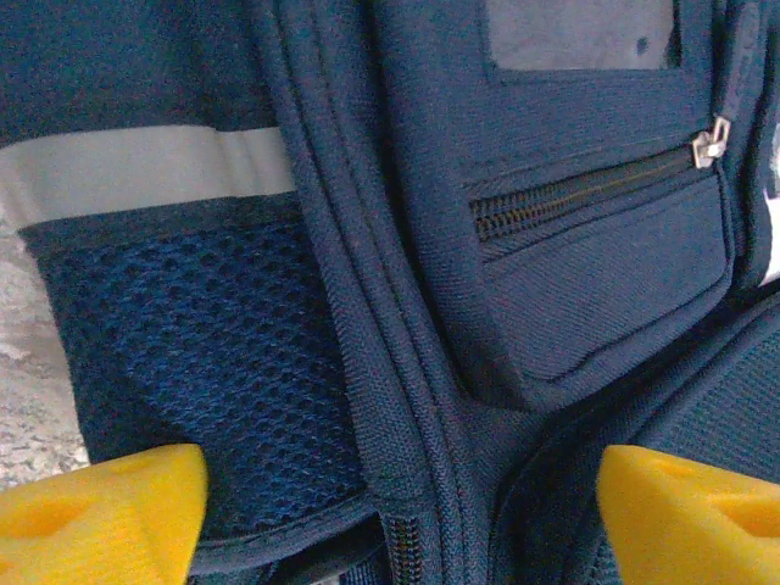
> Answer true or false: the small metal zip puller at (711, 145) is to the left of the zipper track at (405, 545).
false
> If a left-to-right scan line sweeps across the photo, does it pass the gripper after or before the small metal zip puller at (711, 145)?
before
